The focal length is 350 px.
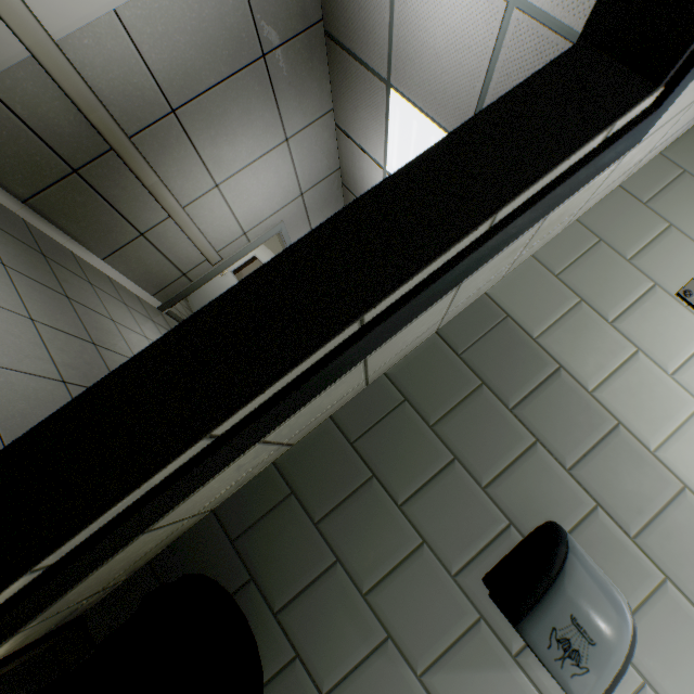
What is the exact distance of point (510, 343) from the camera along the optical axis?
127 centimetres

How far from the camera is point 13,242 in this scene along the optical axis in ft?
8.44

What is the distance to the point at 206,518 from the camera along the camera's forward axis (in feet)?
3.82

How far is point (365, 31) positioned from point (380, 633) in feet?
13.3

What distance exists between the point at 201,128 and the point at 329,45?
1.54m

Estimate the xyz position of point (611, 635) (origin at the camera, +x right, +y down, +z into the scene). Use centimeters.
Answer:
(64, 70, 84)

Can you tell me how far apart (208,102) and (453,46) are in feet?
7.32

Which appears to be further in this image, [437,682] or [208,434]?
[437,682]

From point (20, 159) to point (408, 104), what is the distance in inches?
127

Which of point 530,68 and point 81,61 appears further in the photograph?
point 81,61

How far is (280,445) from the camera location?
1.06 meters

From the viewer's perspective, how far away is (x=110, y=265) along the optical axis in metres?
3.92

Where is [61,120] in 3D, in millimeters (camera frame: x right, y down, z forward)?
(-2218, -1755, 2693)

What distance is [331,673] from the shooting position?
1017 mm

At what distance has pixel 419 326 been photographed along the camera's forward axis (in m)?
1.03

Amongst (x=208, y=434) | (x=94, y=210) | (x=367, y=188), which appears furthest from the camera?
(x=367, y=188)

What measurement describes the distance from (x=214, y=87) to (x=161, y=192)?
1127mm

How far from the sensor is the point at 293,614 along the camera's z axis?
107 centimetres

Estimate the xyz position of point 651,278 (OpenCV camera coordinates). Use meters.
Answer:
(1.14, -0.26, 1.30)

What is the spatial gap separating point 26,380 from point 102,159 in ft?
7.63

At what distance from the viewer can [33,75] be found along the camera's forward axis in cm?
241

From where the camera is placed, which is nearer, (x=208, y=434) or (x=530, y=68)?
(x=208, y=434)

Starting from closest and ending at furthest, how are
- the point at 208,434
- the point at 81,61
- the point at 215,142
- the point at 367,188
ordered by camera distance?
the point at 208,434
the point at 81,61
the point at 215,142
the point at 367,188
